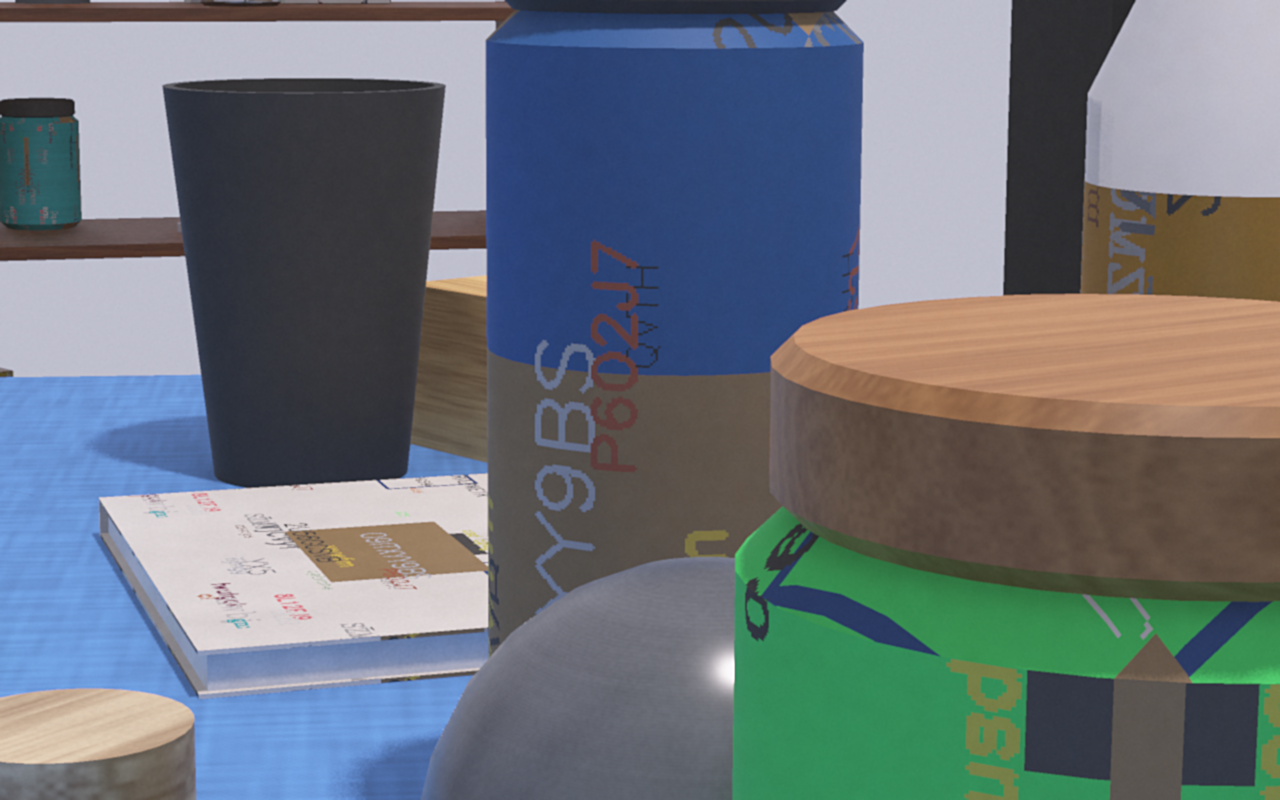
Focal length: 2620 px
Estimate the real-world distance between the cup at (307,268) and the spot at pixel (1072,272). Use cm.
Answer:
It comes to 320.7cm.
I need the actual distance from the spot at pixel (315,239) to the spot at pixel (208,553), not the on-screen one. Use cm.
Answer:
12.4cm
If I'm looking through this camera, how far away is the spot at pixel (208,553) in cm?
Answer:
The depth is 59.6cm.
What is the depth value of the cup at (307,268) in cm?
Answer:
About 69.3cm.
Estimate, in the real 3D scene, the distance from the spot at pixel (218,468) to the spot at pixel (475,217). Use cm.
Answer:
Around 185.4cm, point to point.
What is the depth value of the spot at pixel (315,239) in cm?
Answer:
It's roughly 69.1cm from the lens.
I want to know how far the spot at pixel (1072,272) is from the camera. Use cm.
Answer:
About 381.5cm.
